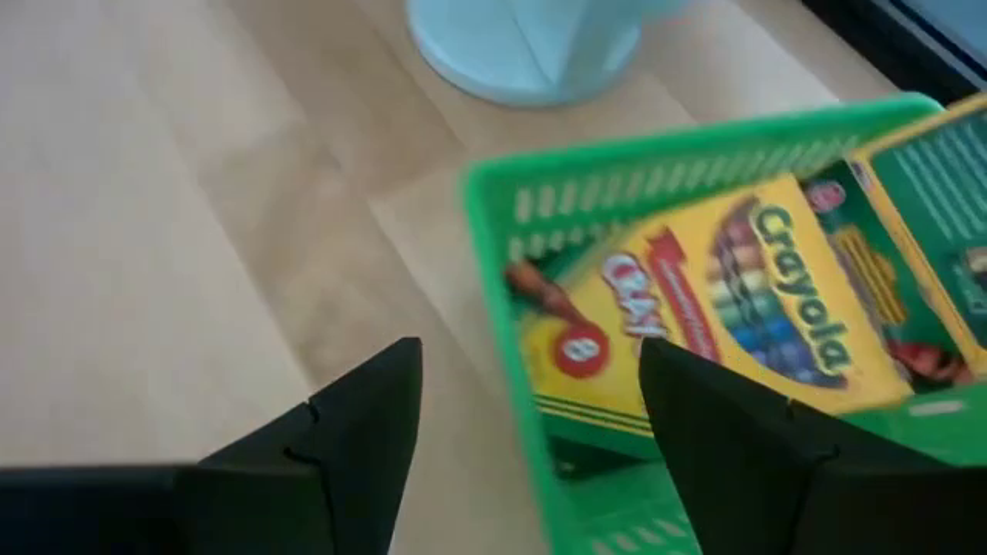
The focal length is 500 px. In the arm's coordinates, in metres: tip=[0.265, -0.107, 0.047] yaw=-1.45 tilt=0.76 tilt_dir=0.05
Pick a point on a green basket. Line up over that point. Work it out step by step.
Green basket: pixel (549, 199)
Spot straight below the gripper: (536, 368)
Error right in the picture ≈ 0.007 m
Error up in the picture ≈ 0.052 m
Picture right, in the arm's axes = (cos(yaw), sin(yaw)) = (cos(-1.45), sin(-1.45)) = (0.121, -0.993)
Picture up, in the arm's axes = (-sin(yaw), cos(yaw)) = (0.993, 0.121)
Move = error right × picture right + error up × picture up = 0.007 × (0.121, -0.993) + 0.052 × (0.993, 0.121) = (0.052, -0.001) m
New position = tip + move = (0.265, -0.107) + (0.052, -0.001) = (0.317, -0.108) m
Distance to move = √(0.052² + (-0.001)²) = 0.052 m
Lined up before moving (within 0.02 m)? 0.052 ≥ 0.02, so no
